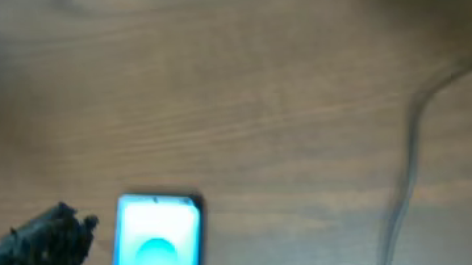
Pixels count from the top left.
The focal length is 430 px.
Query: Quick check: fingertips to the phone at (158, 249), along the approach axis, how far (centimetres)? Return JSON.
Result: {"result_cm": 17.7}
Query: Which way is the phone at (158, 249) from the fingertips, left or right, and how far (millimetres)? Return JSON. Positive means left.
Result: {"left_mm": 97}
